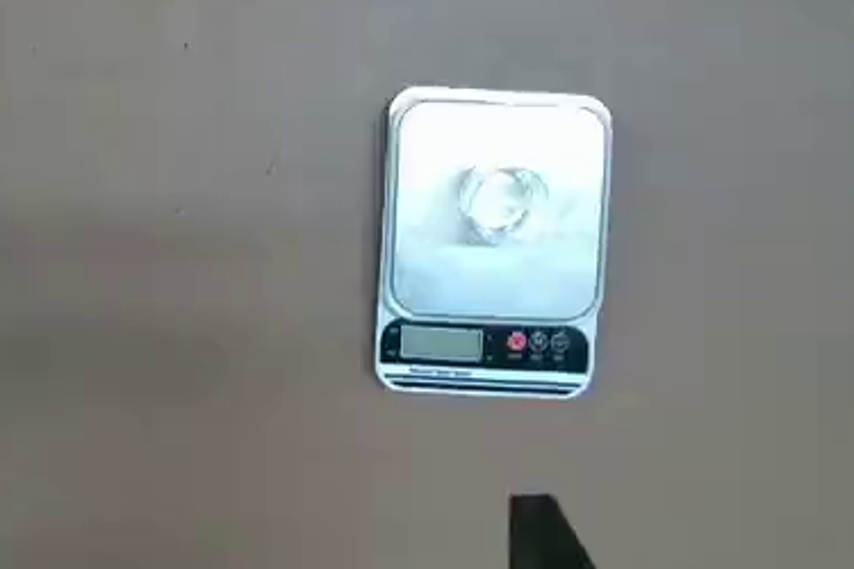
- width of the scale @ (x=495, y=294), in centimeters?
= 14.7
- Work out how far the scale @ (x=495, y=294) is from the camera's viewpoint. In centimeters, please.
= 57.4
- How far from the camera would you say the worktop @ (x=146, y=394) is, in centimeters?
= 61.0
